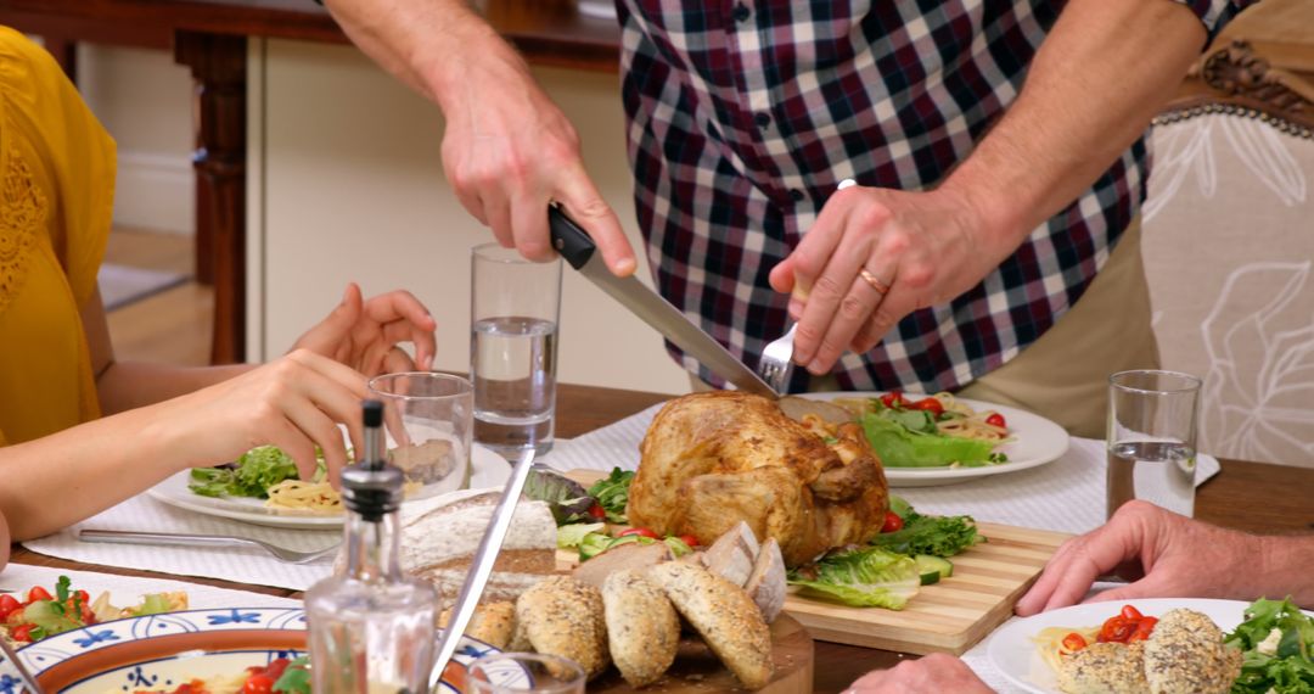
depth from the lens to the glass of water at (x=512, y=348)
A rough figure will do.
2.02 m.
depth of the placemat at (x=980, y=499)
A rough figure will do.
2.00 m.
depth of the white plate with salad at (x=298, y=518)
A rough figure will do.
1.81 m.
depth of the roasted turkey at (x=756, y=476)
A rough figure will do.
1.76 m.
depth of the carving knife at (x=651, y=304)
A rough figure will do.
1.89 m.
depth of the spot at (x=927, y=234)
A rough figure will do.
1.94 m.
